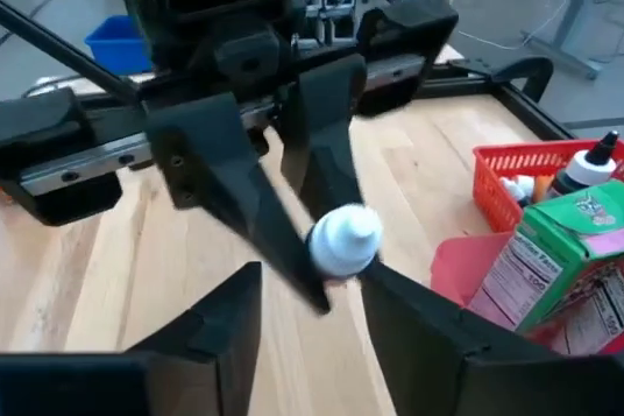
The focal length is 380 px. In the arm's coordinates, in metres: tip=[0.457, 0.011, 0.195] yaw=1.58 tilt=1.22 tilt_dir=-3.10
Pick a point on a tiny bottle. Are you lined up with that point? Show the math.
Tiny bottle: pixel (591, 167)
Where the gripper would land, going straight down: (310, 275)
Offset right in the image ≈ 0.225 m
Offset up in the image ≈ 0.169 m
Image right, in the arm's axes = (cos(yaw), sin(yaw)) = (cos(1.58), sin(1.58)) = (-0.009, 1.000)
Image up, in the arm's axes = (-sin(yaw), cos(yaw)) = (-1.000, -0.009)
Move = offset right * image right + offset up * image up = 0.225 * (-0.009, 1.000) + 0.169 * (-1.000, -0.009) = (-0.171, 0.223) m
Goal = tip + move = (0.457, 0.011) + (-0.171, 0.223) = (0.286, 0.234) m
Distance to move = sqrt((-0.171)^2 + 0.223^2) = 0.281 m
Lined up (within 0.02 m)? 0.281 >= 0.02, so no
